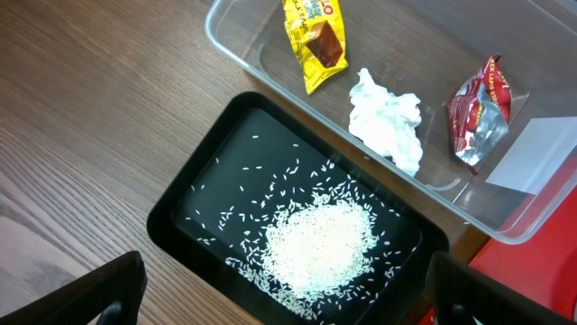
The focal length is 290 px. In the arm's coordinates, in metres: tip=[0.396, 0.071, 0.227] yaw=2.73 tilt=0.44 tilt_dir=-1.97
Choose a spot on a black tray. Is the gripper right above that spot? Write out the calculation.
Black tray: pixel (201, 195)
Spot straight below the gripper: (290, 189)
Gap right in the image ≈ -0.102 m
Gap up in the image ≈ -0.007 m
Image right, in the arm's axes = (cos(yaw), sin(yaw)) = (cos(2.73), sin(2.73)) = (-0.916, 0.400)
Image up, in the arm's axes = (-sin(yaw), cos(yaw)) = (-0.400, -0.916)
Move = gap right · image right + gap up · image up = -0.102 · (-0.916, 0.400) + (-0.007) · (-0.400, -0.916) = (0.096, -0.034) m
Goal = tip + move = (0.396, 0.071) + (0.096, -0.034) = (0.492, 0.037) m
Distance to move = √(0.096² + (-0.034)²) = 0.102 m
Lined up (within 0.02 m)? 0.102 ≥ 0.02, so no
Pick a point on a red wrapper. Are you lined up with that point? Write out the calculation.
Red wrapper: pixel (480, 104)
Spot straight below the gripper: (290, 189)
Gap right in the image ≈ 0.182 m
Gap up in the image ≈ 0.088 m
Image right, in the arm's axes = (cos(yaw), sin(yaw)) = (cos(2.73), sin(2.73)) = (-0.916, 0.400)
Image up, in the arm's axes = (-sin(yaw), cos(yaw)) = (-0.400, -0.916)
Move = gap right · image right + gap up · image up = 0.182 · (-0.916, 0.400) + 0.088 · (-0.400, -0.916) = (-0.202, -0.008) m
Goal = tip + move = (0.396, 0.071) + (-0.202, -0.008) = (0.194, 0.063) m
Distance to move = √((-0.202)² + (-0.008)²) = 0.202 m
Lined up (within 0.02 m)? 0.202 ≥ 0.02, so no
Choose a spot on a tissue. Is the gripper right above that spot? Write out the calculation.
Tissue: pixel (385, 114)
Spot straight below the gripper: (290, 189)
Gap right in the image ≈ 0.096 m
Gap up in the image ≈ 0.080 m
Image right, in the arm's axes = (cos(yaw), sin(yaw)) = (cos(2.73), sin(2.73)) = (-0.916, 0.400)
Image up, in the arm's axes = (-sin(yaw), cos(yaw)) = (-0.400, -0.916)
Move = gap right · image right + gap up · image up = 0.096 · (-0.916, 0.400) + 0.080 · (-0.400, -0.916) = (-0.120, -0.035) m
Goal = tip + move = (0.396, 0.071) + (-0.120, -0.035) = (0.276, 0.036) m
Distance to move = √((-0.120)² + (-0.035)²) = 0.125 m
Lined up (within 0.02 m)? 0.125 ≥ 0.02, so no
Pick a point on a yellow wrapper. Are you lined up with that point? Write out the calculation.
Yellow wrapper: pixel (309, 13)
Spot straight below the gripper: (290, 189)
Gap right in the image ≈ 0.018 m
Gap up in the image ≈ 0.169 m
Image right, in the arm's axes = (cos(yaw), sin(yaw)) = (cos(2.73), sin(2.73)) = (-0.916, 0.400)
Image up, in the arm's axes = (-sin(yaw), cos(yaw)) = (-0.400, -0.916)
Move = gap right · image right + gap up · image up = 0.018 · (-0.916, 0.400) + 0.169 · (-0.400, -0.916) = (-0.084, -0.148) m
Goal = tip + move = (0.396, 0.071) + (-0.084, -0.148) = (0.312, -0.077) m
Distance to move = √((-0.084)² + (-0.148)²) = 0.170 m
Lined up (within 0.02 m)? 0.170 ≥ 0.02, so no
